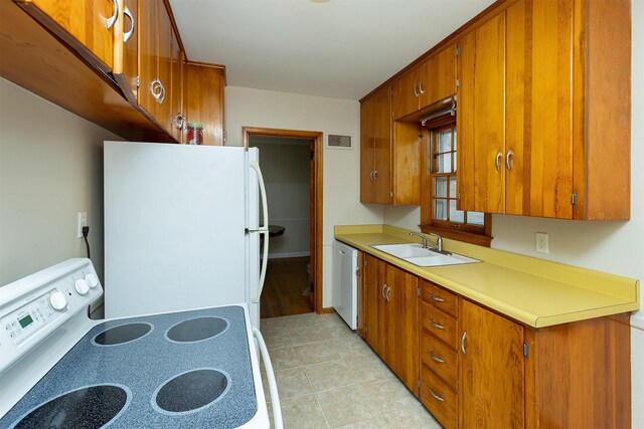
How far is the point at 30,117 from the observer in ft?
3.78

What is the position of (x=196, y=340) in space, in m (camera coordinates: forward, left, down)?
(1.06, 0.43, 0.43)

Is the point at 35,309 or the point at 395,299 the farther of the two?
the point at 395,299

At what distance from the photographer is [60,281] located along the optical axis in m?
0.99

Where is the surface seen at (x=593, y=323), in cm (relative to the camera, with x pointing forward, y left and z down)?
(129, -113, 45)

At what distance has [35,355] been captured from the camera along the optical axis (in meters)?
0.85

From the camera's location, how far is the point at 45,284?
909 millimetres

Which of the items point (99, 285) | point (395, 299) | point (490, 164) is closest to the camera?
point (99, 285)

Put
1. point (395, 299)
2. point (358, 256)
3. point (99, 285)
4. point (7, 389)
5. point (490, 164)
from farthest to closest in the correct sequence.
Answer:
point (358, 256) → point (395, 299) → point (490, 164) → point (99, 285) → point (7, 389)

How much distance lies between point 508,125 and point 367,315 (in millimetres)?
1811

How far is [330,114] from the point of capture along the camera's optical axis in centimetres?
335

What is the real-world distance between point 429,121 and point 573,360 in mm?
2016

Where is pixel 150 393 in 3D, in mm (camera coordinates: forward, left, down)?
(762, 424, 442)

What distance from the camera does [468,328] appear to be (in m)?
1.49

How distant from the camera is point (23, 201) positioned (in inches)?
44.9

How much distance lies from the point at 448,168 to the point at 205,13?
2075 millimetres

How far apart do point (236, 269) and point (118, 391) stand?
1.08 m

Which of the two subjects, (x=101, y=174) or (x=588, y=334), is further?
(x=101, y=174)

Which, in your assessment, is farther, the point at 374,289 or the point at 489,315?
the point at 374,289

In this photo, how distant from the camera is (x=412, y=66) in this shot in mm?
2436

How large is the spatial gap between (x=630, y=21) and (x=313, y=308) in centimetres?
325

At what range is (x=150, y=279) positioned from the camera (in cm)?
168

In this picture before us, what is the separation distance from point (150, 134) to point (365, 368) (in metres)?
2.23
